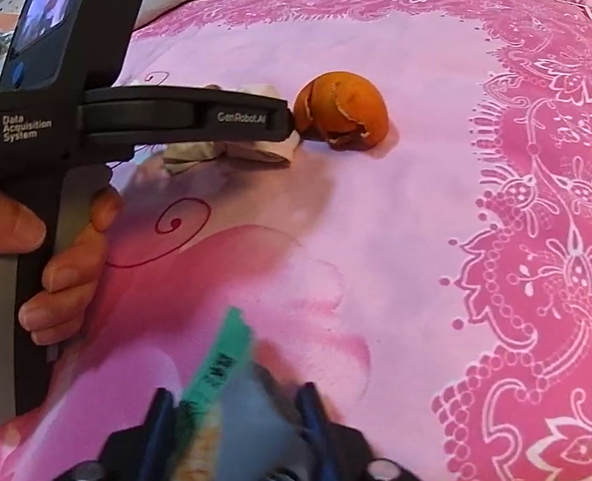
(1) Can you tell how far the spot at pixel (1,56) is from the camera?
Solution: 48.2 centimetres.
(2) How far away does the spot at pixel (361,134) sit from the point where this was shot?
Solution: 19.8 centimetres.
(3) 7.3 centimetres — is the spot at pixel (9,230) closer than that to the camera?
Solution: No.
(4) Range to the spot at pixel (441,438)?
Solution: 10.2 centimetres.
